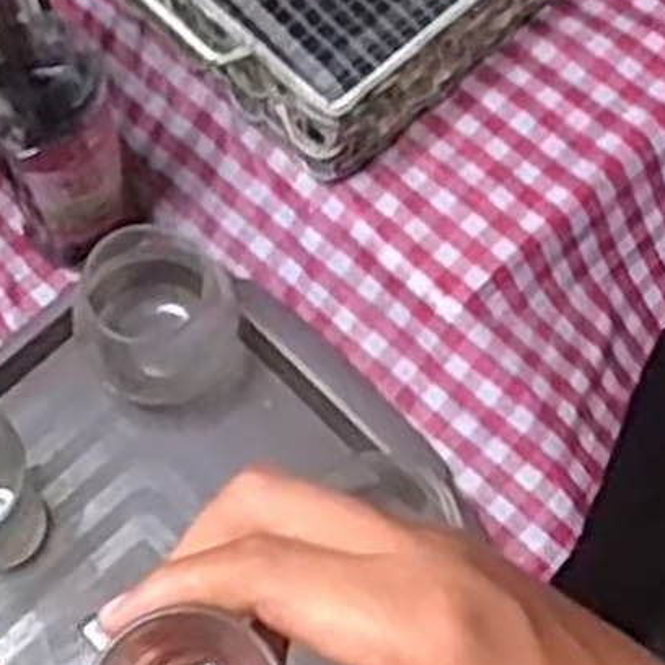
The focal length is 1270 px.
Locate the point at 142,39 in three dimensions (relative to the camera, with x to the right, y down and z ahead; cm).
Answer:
(-11.9, -18.4, 78.4)

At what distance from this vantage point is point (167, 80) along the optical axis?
0.78m

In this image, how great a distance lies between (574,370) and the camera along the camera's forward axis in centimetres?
75.1

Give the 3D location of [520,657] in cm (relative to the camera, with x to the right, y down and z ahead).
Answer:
(4.1, 7.2, 29.1)

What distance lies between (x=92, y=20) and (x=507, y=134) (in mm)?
273

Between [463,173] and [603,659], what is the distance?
0.47 meters

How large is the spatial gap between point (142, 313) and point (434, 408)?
0.18 metres

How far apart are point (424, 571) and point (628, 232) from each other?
20.80 inches

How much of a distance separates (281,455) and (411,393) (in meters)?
0.08

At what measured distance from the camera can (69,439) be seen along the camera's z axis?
744 millimetres

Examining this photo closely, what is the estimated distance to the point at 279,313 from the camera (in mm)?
756

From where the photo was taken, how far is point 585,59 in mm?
775

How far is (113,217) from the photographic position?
2.371 feet

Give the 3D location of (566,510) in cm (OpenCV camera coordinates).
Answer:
(12.9, 9.8, 72.3)

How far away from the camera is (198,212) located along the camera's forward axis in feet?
2.54

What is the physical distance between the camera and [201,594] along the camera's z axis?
300 millimetres

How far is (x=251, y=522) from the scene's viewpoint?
0.31m
